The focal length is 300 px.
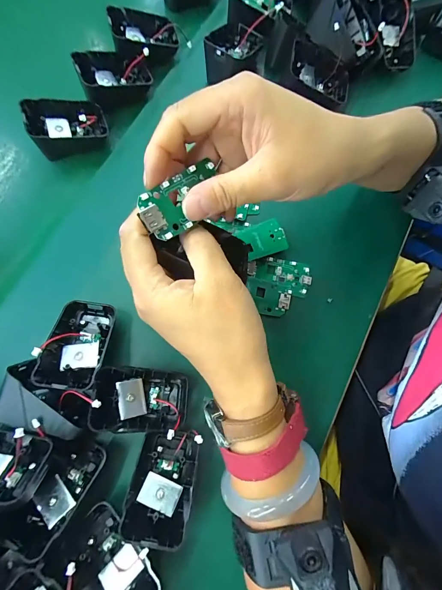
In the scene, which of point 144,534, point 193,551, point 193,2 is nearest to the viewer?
point 144,534

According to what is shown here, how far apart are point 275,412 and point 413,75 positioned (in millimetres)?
444

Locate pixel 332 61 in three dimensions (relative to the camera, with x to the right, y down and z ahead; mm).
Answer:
(113, -235, 308)

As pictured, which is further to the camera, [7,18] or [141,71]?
[7,18]

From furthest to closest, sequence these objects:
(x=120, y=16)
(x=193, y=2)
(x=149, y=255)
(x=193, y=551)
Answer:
(x=193, y=2) → (x=120, y=16) → (x=193, y=551) → (x=149, y=255)

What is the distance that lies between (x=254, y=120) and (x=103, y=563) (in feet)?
0.996

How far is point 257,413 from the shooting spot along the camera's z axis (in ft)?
0.568

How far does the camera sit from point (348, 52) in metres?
0.300

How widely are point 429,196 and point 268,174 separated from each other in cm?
13.9

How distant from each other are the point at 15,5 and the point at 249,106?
96.0 centimetres

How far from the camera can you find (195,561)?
8.99 inches

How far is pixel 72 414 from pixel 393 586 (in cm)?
24.1

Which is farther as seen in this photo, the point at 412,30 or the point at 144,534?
the point at 412,30

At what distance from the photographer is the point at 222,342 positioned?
166 millimetres

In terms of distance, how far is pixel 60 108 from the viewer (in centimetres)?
28.6

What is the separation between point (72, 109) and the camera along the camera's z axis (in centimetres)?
29.3

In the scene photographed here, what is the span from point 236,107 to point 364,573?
0.995 ft

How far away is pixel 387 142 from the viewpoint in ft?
0.603

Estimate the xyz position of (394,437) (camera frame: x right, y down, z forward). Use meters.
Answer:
(0.117, 0.097, 0.207)

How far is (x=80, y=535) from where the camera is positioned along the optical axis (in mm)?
220

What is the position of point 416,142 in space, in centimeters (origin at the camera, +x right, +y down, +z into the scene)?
(12.9, -10.1, 20.2)

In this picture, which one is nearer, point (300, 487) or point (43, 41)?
point (300, 487)

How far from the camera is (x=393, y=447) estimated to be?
206 mm
